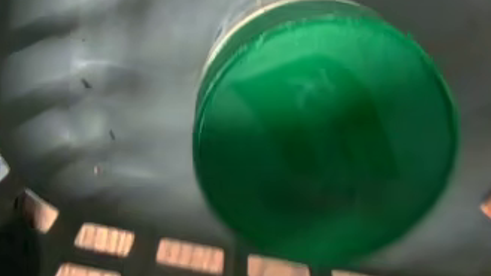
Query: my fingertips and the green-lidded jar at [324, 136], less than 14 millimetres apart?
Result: no
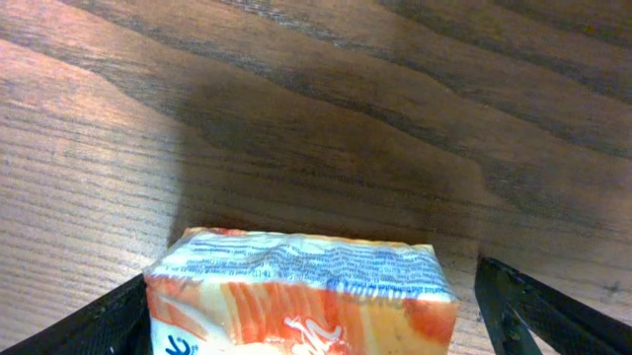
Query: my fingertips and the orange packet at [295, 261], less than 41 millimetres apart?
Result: yes
